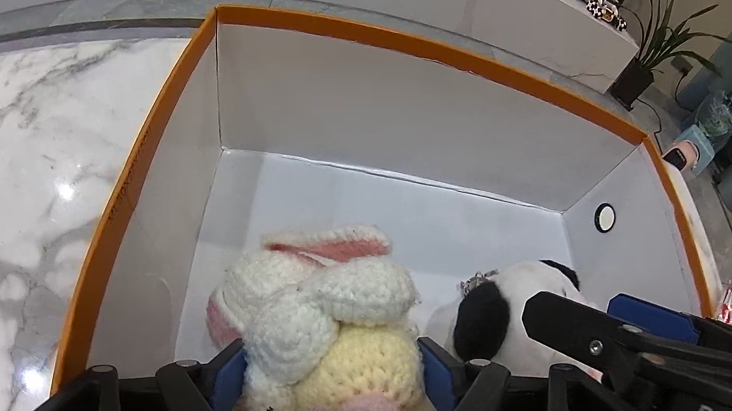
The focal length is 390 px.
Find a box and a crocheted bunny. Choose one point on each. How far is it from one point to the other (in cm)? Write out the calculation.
Box: pixel (283, 120), depth ≈ 22.0 cm
Crocheted bunny: pixel (334, 366), depth ≈ 11.2 cm
Gap in the image plane ≈ 11.8 cm
Depth gap = 22.0 - 11.2 = 10.8 cm
Straight-line distance = √(gap in the image plane² + depth gap²) = √(11.8² + 10.8²) = 16.0 cm
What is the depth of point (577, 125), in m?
0.20
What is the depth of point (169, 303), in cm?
16.9
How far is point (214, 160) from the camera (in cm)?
22.4
